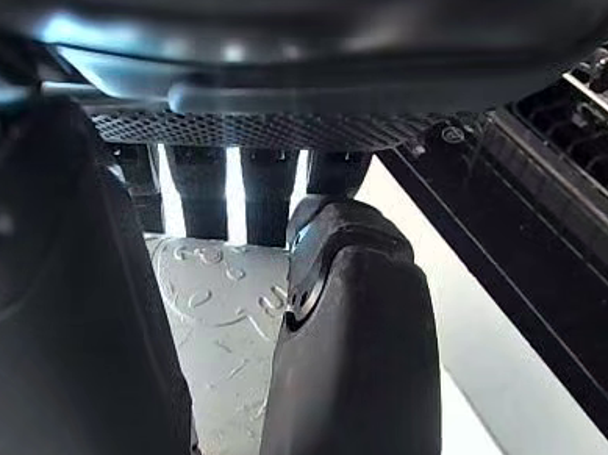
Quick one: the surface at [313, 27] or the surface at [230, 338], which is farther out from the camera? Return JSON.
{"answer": "surface at [230, 338]"}
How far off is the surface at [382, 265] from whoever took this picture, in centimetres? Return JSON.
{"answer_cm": 7.6}
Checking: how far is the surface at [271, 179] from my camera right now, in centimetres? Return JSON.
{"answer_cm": 11.2}
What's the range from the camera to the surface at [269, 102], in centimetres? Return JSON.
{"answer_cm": 6.2}
